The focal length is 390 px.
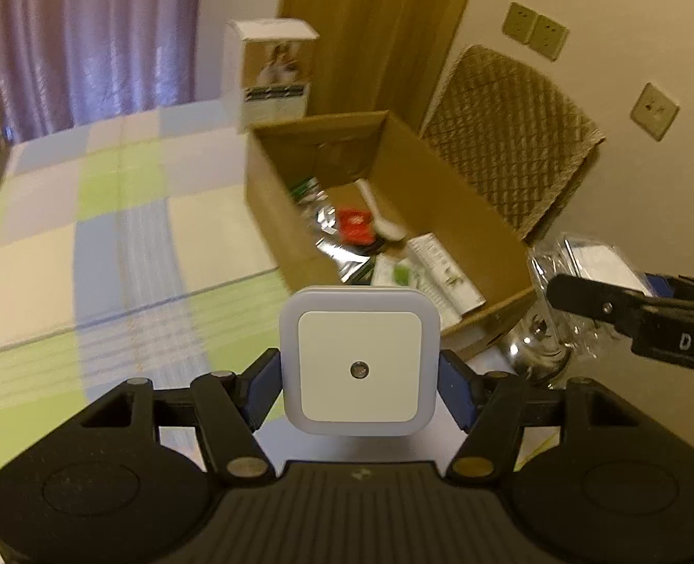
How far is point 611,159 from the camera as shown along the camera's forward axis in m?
0.640

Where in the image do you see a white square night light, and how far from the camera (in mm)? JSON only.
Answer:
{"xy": [360, 361], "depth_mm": 146}

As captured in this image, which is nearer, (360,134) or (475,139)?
(360,134)

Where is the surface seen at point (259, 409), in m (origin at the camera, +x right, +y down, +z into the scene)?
(-0.027, 0.040, 0.114)

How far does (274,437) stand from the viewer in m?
0.346

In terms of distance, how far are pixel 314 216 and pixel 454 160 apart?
598 mm

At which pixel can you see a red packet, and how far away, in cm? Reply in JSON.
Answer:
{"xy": [355, 225], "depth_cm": 51.6}

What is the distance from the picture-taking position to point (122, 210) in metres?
0.480

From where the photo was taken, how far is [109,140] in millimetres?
568

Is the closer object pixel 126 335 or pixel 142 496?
pixel 142 496

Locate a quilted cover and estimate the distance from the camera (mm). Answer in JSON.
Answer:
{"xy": [518, 141], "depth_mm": 760}

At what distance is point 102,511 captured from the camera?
0.044 meters

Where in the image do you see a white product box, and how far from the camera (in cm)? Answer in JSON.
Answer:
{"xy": [275, 73], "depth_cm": 57.4}

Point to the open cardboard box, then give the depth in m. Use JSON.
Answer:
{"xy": [472, 203], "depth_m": 0.439}

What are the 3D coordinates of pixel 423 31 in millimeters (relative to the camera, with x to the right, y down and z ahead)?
(187, -628, 814)

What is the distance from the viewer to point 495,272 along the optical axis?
440mm

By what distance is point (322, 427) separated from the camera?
14.8 cm

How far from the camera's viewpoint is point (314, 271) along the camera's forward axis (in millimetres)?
357

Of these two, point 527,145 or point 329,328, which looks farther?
point 527,145

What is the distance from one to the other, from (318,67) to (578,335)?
80.4 centimetres

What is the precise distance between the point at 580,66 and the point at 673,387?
0.754m

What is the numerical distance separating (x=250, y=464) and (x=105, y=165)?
2.099 ft
